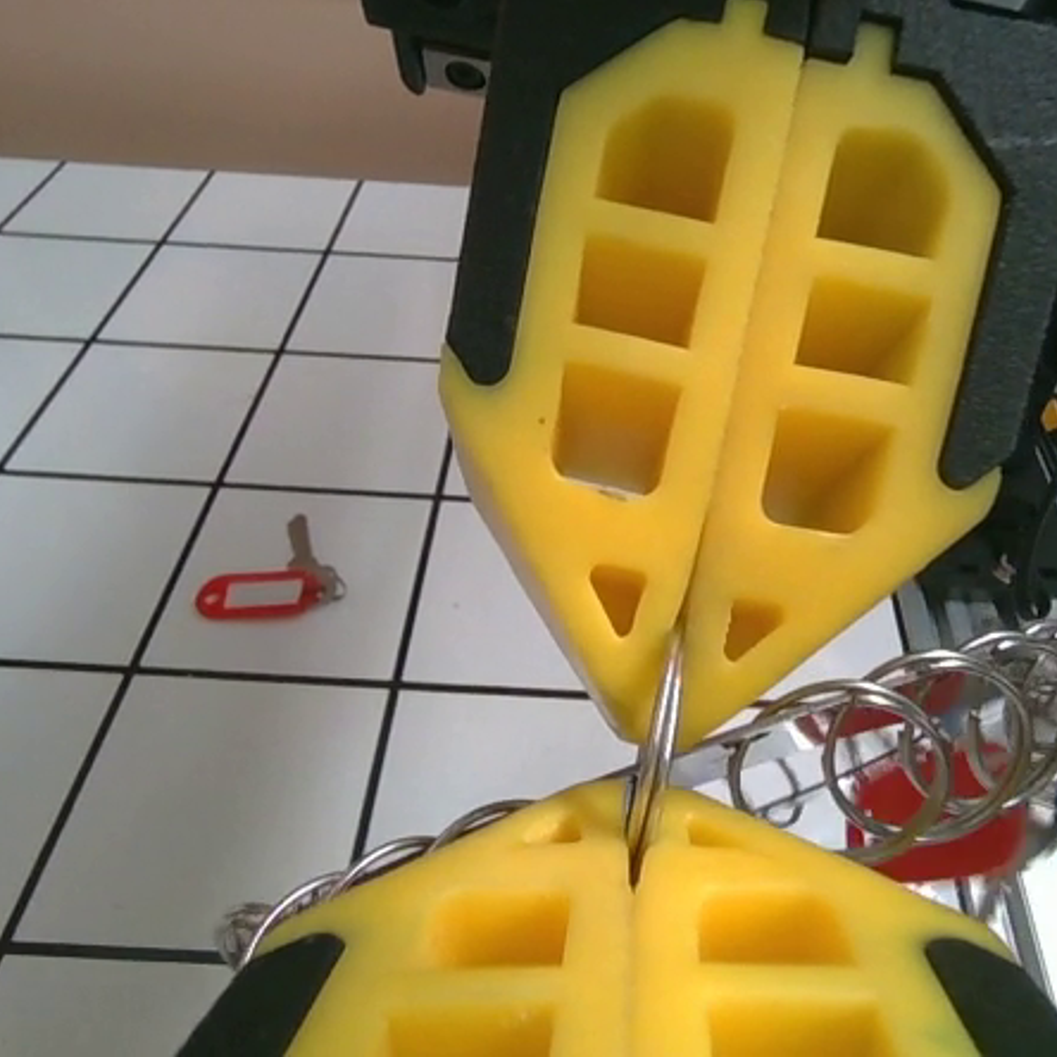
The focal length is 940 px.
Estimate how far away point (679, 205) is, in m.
0.090
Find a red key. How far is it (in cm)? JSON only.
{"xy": [889, 796], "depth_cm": 32.7}
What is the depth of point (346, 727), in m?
0.340
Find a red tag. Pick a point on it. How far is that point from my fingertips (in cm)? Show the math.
Where the fingertips would meet: at (635, 833), depth: about 9.4 cm
Red tag: at (284, 591), depth: about 38.0 cm
Forward = object depth - fingertip depth = 38.0 - 9.4 = 28.6 cm
Right of the fingertips: about -13.8 cm
Down from the fingertips: about 0.7 cm
Straight-line distance = sqrt(forward^2 + right^2 + down^2) = sqrt(28.6^2 + (-13.8)^2 + 0.7^2) = 31.8 cm
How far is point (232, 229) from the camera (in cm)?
57.7
